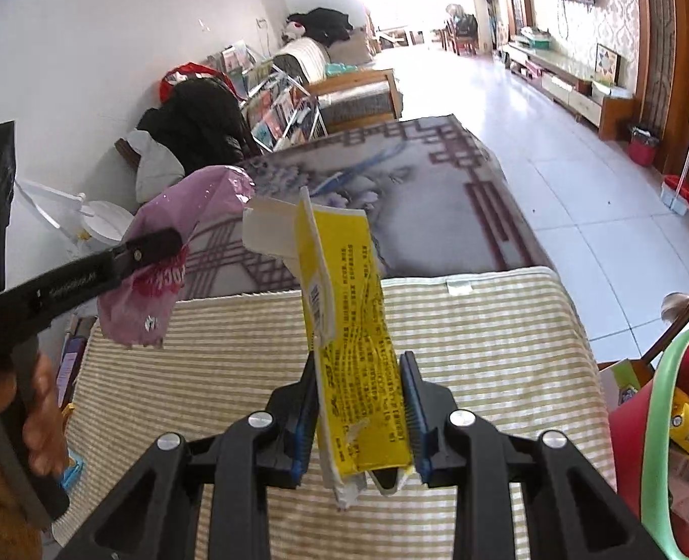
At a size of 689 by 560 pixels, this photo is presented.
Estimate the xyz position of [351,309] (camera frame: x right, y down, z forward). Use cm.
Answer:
(0.2, 1.0, 10.7)

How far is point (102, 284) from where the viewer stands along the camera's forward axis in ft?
0.347

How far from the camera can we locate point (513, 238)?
1.074ft

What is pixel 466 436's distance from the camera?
0.068 m

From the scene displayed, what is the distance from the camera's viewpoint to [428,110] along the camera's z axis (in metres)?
2.328

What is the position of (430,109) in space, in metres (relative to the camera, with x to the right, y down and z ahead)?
(0.724, -1.472, 2.324)

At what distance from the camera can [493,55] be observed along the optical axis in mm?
3149

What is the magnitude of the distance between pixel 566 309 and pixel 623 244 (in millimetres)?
1343

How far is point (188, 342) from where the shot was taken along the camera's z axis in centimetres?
36.9

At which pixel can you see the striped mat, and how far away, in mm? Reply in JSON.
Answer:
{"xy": [464, 329], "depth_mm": 276}

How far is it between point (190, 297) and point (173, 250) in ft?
0.935

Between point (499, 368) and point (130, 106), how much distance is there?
116.5cm

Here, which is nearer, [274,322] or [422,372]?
[422,372]

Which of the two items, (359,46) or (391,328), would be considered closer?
(391,328)

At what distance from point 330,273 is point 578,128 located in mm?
2664

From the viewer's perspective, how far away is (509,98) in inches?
86.94

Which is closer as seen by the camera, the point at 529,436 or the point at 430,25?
the point at 529,436

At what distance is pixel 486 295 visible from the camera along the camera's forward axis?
0.291 metres

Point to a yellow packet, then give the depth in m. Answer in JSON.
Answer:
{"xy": [351, 350], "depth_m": 0.102}
